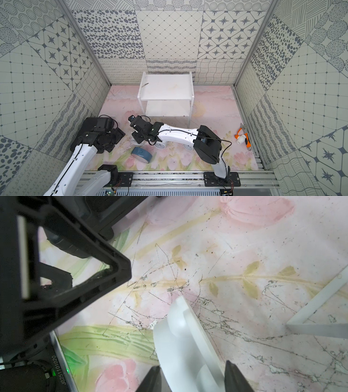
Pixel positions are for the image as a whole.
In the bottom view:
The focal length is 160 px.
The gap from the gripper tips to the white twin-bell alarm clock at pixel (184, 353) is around 26 mm.
